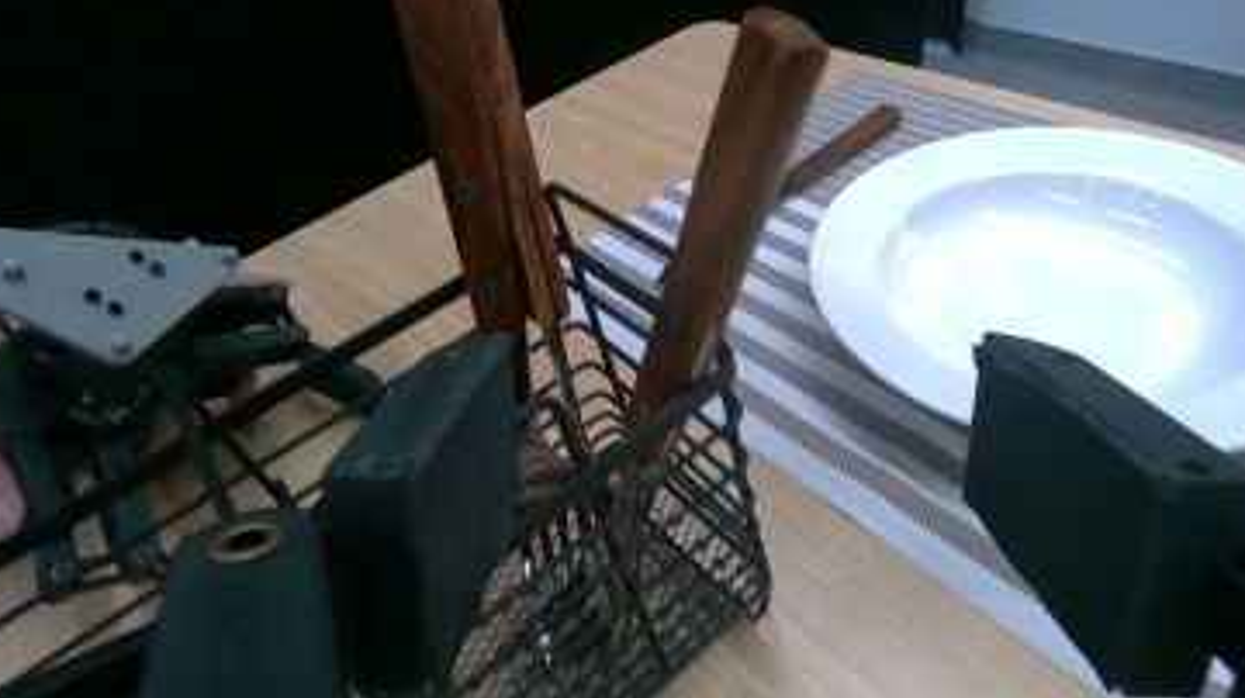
(1) How wide is the brown wooden utensil handle at (x=776, y=63), so I know how far to open the claw? Tell me briefly.
Solution: 1.4 cm or so.
(2) closer one? the striped placemat at (x=862, y=447) / the brown wooden utensil handle at (x=776, y=63)
Tell me briefly.
Solution: the brown wooden utensil handle
(3) Compute the norm of the vector from the brown wooden utensil handle at (x=776, y=63) to the plate at (x=1101, y=243). Tell me briefly.
Solution: I get 30.1 cm.
